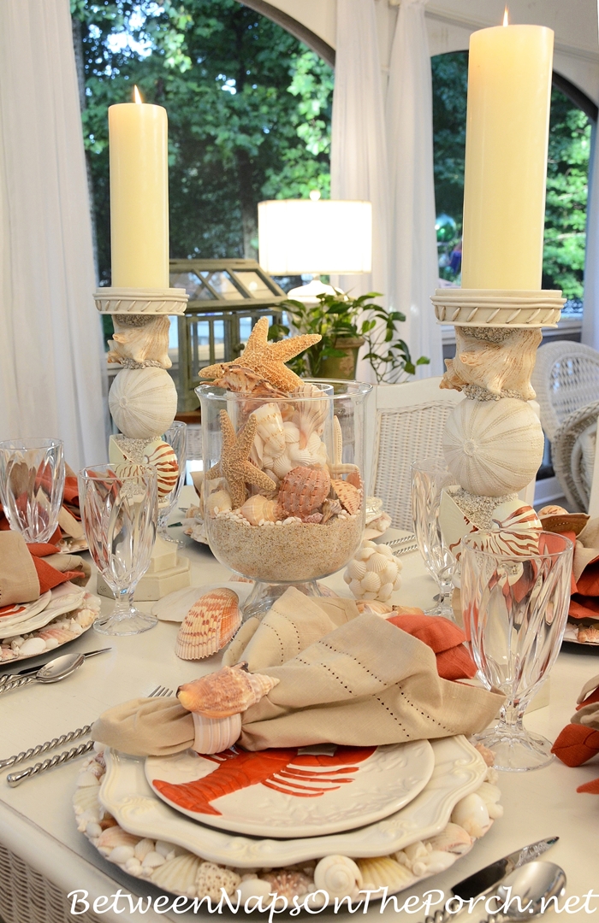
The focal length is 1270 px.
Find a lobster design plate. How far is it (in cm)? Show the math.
Location: (292, 787)
Edge pixels: (153, 790), (428, 779)
Size in pixels = sqrt((428 - 153)**2 + (790 - 779)**2) = 275 px
Physical size ~ 19.9 cm
Depth = focal length * physical size / size in pixels = 1270 * 19.9 / 275 = 91.9 cm
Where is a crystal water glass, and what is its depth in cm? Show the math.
Location: (516, 627)
Edge pixels: (514, 770), (516, 532)
Size in pixels = sqrt((516 - 514)**2 + (770 - 532)**2) = 238 px
Physical size ~ 18.8 cm
Depth = focal length * physical size / size in pixels = 1270 * 18.8 / 238 = 100.3 cm
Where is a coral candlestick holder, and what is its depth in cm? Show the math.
Location: (146, 404)
Edge pixels: (135, 291), (160, 596)
Size in pixels = sqrt((160 - 135)**2 + (596 - 291)**2) = 306 px
Physical size ~ 35.1 cm
Depth = focal length * physical size / size in pixels = 1270 * 35.1 / 306 = 145.7 cm
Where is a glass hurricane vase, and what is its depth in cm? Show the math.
Location: (283, 484)
Edge pixels: (259, 616), (292, 391)
Size in pixels = sqrt((292 - 259)**2 + (616 - 391)**2) = 227 px
Physical size ~ 21.7 cm
Depth = focal length * physical size / size in pixels = 1270 * 21.7 / 227 = 121.4 cm
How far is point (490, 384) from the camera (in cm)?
114.8
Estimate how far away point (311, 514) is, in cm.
120.2
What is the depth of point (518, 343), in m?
1.151
